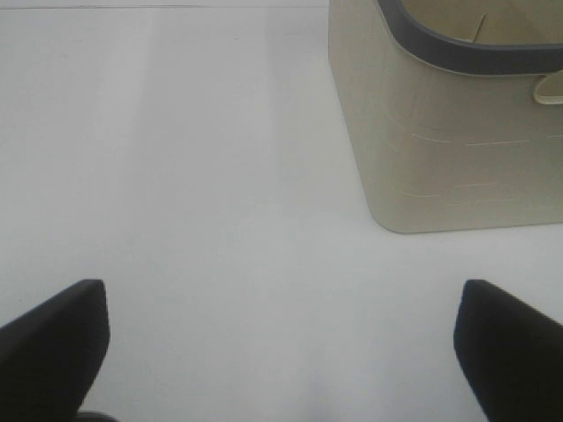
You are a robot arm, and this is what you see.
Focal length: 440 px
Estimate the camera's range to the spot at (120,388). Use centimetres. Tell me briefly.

34.1 centimeters, roughly.

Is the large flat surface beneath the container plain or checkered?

Plain

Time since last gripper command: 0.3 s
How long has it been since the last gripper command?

It has been 0.3 seconds since the last gripper command.

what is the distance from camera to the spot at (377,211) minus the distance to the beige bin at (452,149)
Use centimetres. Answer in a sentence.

The spot at (377,211) sits 10.0 centimeters further back.

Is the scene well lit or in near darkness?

It is well lit

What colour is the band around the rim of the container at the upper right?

Dark grey

